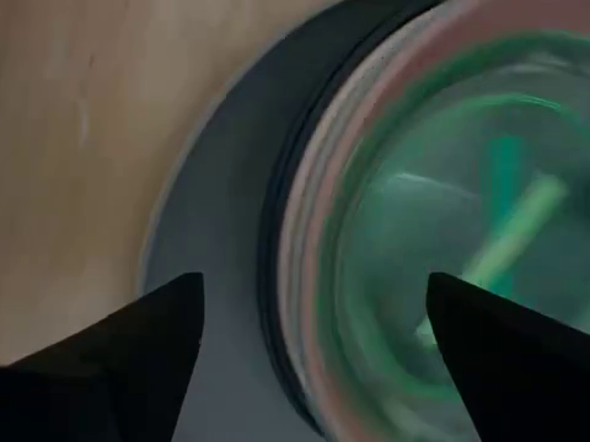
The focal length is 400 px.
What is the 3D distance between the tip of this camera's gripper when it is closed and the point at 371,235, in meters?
0.041

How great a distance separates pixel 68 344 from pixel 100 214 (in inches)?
2.88

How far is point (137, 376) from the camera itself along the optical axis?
0.219ft

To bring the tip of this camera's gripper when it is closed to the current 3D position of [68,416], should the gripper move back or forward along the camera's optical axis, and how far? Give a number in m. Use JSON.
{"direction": "back", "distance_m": 0.060}

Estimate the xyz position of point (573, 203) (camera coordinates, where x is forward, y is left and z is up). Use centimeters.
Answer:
(16.9, -11.8, 0.8)

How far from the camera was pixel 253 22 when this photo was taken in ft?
0.463

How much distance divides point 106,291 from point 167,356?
6.9 centimetres

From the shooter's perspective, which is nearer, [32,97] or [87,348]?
[87,348]

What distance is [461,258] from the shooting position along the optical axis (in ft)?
0.512

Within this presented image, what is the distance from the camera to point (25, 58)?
4.42 inches

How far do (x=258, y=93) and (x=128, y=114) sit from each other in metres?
0.045

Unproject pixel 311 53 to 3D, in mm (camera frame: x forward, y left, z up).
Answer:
(145, -6, 61)

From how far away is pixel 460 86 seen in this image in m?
0.140

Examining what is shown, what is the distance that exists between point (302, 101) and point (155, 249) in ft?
0.244

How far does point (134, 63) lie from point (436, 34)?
9.7 cm

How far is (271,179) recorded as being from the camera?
14.7cm

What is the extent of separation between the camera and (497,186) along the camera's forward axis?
0.157 meters

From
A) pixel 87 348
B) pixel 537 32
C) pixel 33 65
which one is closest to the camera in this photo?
pixel 87 348

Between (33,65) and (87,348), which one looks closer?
(87,348)

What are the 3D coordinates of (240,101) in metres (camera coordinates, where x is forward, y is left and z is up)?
(0.140, 0.019, 0.042)

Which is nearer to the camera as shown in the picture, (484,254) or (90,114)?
(90,114)

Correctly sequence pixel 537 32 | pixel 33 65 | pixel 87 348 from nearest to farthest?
1. pixel 87 348
2. pixel 33 65
3. pixel 537 32

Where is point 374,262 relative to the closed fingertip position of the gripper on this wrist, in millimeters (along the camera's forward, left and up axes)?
(34, -20, 5)

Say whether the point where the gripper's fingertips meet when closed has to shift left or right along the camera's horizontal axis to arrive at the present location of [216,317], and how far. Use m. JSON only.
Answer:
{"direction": "left", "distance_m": 0.037}

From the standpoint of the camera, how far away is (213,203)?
5.56 inches

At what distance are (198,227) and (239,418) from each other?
0.077 metres

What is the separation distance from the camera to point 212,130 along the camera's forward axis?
13.9cm
